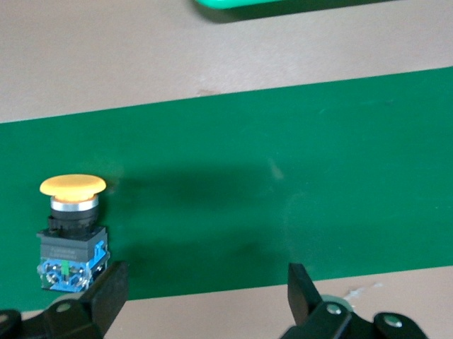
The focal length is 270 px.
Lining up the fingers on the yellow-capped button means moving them nine centimetres to the left and five centimetres up.
